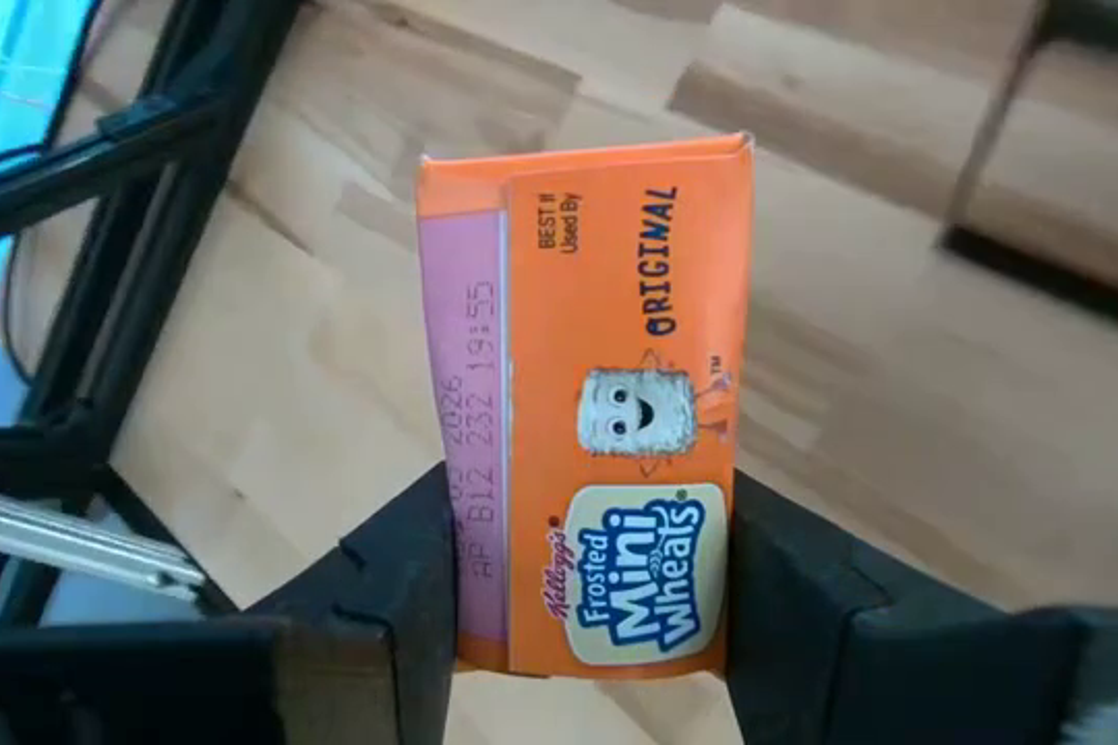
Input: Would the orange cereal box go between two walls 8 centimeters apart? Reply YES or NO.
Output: YES.
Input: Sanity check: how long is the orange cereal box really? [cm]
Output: Roughly 6.6 centimeters.
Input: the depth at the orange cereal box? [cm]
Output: Roughly 8.3 centimeters.
